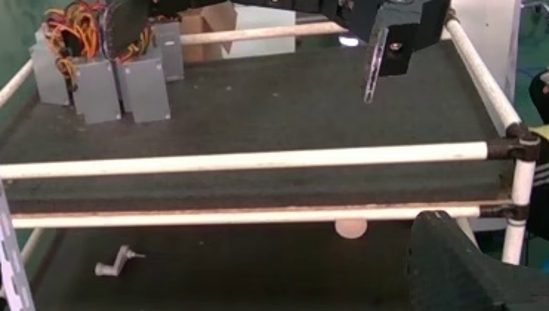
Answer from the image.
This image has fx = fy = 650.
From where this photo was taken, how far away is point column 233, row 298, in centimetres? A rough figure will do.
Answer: 155 cm
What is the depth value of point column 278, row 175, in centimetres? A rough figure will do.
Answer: 123 cm
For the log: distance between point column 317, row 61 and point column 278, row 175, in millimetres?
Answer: 569 mm
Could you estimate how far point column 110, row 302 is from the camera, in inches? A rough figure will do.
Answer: 60 in
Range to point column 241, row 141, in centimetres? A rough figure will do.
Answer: 132 cm
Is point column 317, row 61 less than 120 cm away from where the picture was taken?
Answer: Nope
